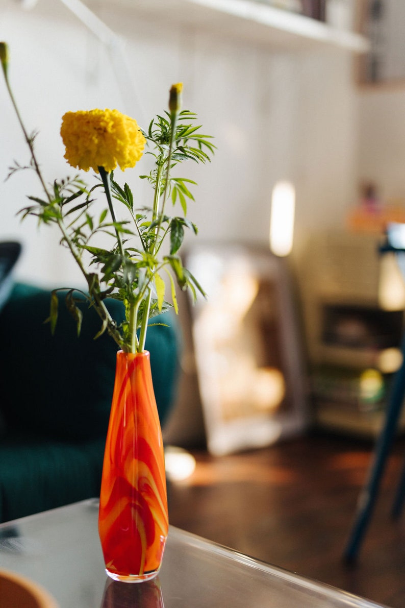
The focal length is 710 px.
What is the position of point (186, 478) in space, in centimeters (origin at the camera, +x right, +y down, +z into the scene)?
(-6, 65, 262)

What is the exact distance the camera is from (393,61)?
3498 mm

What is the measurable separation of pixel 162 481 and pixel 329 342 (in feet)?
8.61

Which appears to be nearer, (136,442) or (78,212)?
(136,442)

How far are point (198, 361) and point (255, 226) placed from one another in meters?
0.78

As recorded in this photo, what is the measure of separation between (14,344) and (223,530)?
0.96 m

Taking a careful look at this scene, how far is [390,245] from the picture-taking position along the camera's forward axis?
1.87m

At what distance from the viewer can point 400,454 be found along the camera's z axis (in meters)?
3.04

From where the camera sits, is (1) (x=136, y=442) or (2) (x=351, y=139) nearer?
(1) (x=136, y=442)

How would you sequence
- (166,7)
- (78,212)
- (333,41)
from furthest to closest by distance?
(333,41)
(166,7)
(78,212)

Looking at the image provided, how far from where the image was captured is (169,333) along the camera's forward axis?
5.08 feet

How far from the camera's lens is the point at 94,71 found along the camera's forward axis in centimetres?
242

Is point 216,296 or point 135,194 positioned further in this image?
point 216,296

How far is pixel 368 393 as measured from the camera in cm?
317

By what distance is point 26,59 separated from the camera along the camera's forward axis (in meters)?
2.28

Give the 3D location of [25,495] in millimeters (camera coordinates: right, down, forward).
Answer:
(-346, 375, 1381)

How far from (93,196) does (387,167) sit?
2739mm

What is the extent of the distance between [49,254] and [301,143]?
1602 millimetres

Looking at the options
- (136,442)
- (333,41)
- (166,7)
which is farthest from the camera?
(333,41)

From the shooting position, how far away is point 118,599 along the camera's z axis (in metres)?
0.79

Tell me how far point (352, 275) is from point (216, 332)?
2.28 ft

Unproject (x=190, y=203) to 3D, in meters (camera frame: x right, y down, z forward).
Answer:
(-0.05, -0.41, 2.89)

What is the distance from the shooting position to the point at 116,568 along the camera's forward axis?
83 centimetres
